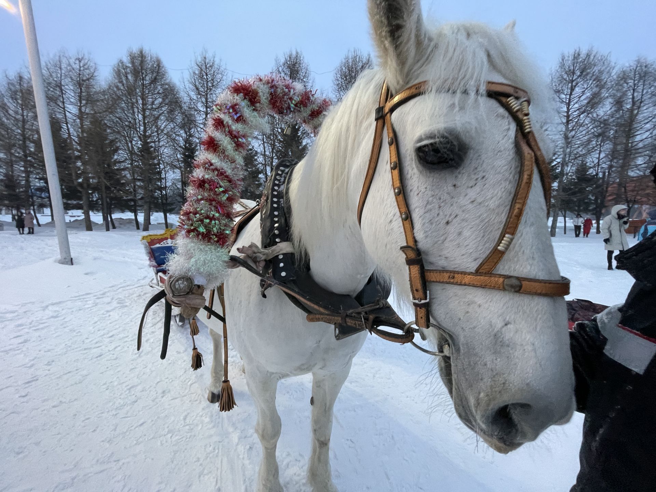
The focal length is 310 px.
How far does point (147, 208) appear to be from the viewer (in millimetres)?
19531

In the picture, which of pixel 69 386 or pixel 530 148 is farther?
pixel 69 386

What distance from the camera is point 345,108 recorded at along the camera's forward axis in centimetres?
129

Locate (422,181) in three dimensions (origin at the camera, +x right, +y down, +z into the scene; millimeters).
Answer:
(279, -191, 908)

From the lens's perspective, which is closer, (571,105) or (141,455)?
(141,455)

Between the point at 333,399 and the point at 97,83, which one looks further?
the point at 97,83

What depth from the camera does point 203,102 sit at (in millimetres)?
16234

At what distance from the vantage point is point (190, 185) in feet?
6.23

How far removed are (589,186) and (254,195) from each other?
20128 millimetres

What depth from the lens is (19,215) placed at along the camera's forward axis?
58.6ft

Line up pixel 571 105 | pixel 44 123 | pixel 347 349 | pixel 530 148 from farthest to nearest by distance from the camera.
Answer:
1. pixel 571 105
2. pixel 44 123
3. pixel 347 349
4. pixel 530 148

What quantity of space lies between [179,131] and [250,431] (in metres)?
20.0

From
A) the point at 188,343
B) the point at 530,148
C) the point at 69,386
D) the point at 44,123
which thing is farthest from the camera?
the point at 44,123

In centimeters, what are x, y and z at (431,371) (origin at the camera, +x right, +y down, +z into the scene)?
(40, 49, 119)

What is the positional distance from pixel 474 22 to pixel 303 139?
339 centimetres

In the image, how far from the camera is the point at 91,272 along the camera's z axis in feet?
25.3

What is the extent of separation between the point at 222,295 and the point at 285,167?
982 mm

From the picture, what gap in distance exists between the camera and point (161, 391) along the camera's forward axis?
330 cm

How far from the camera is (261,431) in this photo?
2111 mm

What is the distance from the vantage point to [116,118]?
60.3 ft

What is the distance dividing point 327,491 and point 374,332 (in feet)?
5.28

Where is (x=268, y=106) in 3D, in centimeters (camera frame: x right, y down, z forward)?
(-39, -93, 205)

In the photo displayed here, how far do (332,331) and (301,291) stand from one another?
384 millimetres
